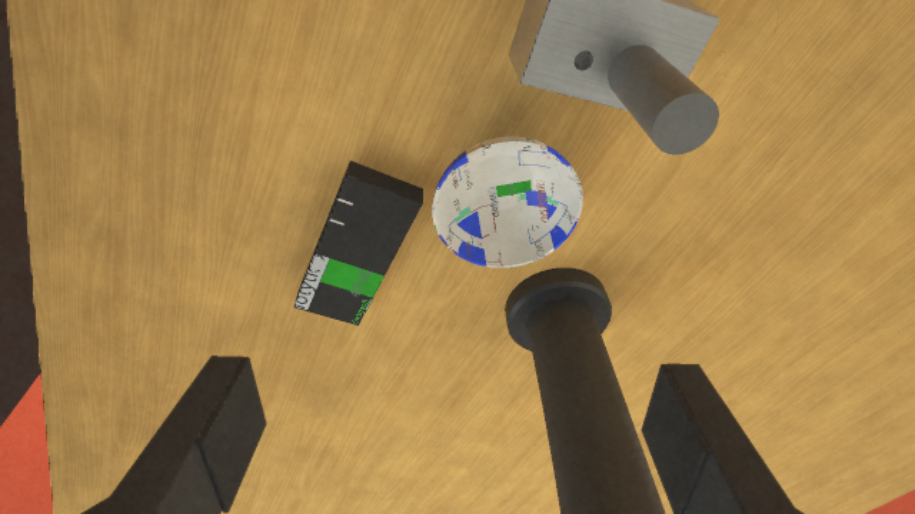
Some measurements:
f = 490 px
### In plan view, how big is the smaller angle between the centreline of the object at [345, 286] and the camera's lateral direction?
64°

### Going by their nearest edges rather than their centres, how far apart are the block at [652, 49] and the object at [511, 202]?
3 cm

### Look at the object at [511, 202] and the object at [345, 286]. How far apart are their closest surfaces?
1 cm

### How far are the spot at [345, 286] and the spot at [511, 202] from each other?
14 cm

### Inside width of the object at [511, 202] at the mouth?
9 cm

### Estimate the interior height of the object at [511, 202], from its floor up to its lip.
3 cm

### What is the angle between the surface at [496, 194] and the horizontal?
0°

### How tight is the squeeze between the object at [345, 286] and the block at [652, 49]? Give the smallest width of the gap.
11 cm

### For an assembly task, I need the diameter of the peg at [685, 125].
3 cm

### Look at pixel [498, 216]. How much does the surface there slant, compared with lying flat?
33°

